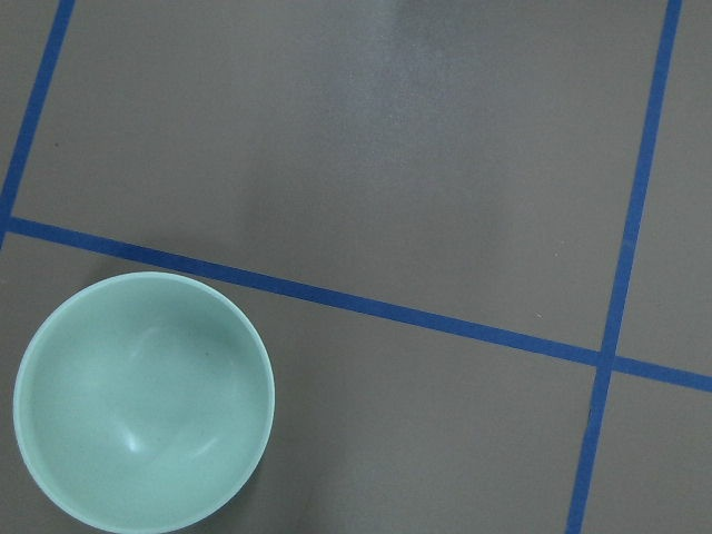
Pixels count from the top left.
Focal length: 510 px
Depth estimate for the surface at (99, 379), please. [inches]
12.0 in
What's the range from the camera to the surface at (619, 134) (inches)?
13.6 in
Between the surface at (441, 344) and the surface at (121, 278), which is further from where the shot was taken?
the surface at (441, 344)
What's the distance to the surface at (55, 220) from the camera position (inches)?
12.9 in
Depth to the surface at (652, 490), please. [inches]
13.0 in
